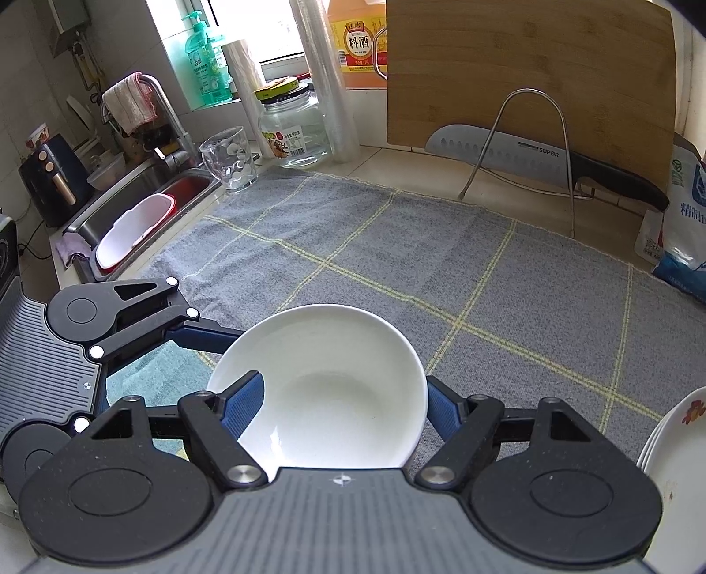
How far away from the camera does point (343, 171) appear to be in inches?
18.94

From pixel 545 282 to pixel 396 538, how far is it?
0.297m

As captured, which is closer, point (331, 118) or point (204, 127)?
point (331, 118)

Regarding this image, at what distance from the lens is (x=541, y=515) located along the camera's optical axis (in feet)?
0.130

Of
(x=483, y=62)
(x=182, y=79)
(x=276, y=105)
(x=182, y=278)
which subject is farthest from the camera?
(x=182, y=79)

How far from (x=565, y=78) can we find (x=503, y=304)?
0.256 metres

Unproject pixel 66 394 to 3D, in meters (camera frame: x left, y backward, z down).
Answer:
(0.118, -0.099, 0.039)

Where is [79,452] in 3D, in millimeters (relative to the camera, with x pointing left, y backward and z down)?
(56, -48, 32)

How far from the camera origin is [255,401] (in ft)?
0.401

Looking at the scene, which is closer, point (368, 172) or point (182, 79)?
point (368, 172)

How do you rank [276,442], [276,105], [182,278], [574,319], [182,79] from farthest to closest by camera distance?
[182,79] > [276,105] > [182,278] > [574,319] > [276,442]

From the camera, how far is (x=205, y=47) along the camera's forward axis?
57.3cm

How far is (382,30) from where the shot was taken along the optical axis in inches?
13.28

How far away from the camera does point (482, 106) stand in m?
0.295

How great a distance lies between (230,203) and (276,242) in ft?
0.543

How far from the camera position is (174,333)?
0.161 metres

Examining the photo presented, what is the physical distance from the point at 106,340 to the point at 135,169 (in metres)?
1.071

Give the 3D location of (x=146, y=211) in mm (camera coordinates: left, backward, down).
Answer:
(445, -635, -206)

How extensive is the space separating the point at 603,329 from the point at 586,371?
0.165 ft

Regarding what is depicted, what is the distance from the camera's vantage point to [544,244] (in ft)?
0.968

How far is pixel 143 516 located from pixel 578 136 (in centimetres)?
41.0

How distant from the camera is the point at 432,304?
11.08 inches

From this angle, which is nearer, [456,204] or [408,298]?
[408,298]
